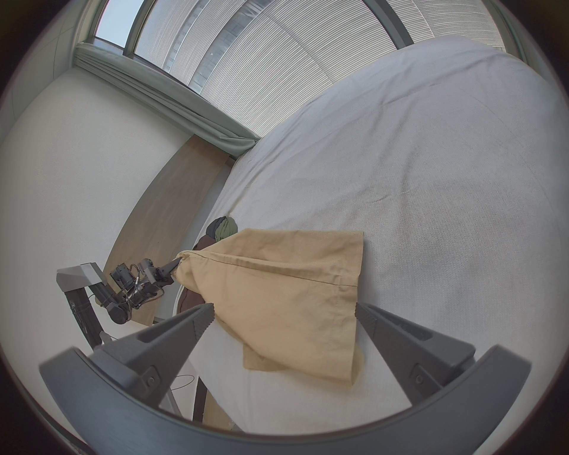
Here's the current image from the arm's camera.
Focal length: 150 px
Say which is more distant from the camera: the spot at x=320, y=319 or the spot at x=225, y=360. the spot at x=225, y=360
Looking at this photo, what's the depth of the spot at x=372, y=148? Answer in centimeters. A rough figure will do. 26 cm
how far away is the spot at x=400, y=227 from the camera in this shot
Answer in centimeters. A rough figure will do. 17 cm
